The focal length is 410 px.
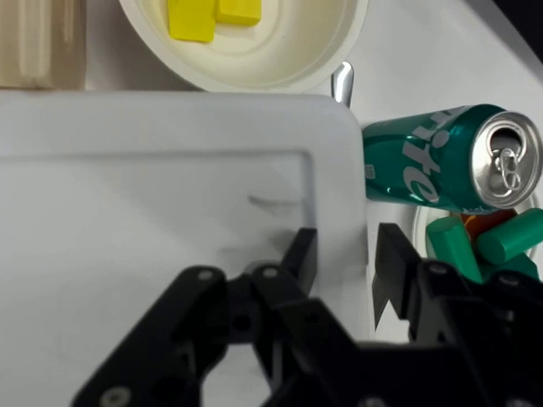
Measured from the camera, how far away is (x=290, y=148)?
6.46 inches

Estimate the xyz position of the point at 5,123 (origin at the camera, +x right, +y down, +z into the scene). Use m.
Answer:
(-0.094, -0.028, 0.146)

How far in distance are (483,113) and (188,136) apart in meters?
0.167

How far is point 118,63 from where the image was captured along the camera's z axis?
0.267 meters

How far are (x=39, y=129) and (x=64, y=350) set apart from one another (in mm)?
85

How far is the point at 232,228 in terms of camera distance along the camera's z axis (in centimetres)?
16.7

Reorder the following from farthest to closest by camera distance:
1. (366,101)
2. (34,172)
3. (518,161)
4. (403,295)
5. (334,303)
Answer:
(366,101)
(518,161)
(34,172)
(403,295)
(334,303)

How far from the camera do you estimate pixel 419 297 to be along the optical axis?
11.8 centimetres

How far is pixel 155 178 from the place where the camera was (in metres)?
0.161

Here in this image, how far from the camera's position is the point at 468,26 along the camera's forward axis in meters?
0.360

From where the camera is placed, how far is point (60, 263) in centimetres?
15.9

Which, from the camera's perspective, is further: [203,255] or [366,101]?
[366,101]

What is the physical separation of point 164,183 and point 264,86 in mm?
119

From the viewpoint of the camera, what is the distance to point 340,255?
0.166m

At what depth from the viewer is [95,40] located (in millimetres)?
262

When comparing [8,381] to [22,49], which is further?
[8,381]

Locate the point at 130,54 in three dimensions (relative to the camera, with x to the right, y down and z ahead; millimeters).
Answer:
(-92, -97, 269)

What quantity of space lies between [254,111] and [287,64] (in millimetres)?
128

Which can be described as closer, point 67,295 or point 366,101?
point 67,295

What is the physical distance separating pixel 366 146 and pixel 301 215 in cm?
16.3

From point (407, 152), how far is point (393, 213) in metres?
0.097

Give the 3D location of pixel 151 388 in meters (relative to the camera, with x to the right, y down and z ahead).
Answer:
(-0.024, 0.036, 0.081)

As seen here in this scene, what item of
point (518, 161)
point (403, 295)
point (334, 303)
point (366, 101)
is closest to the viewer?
point (334, 303)
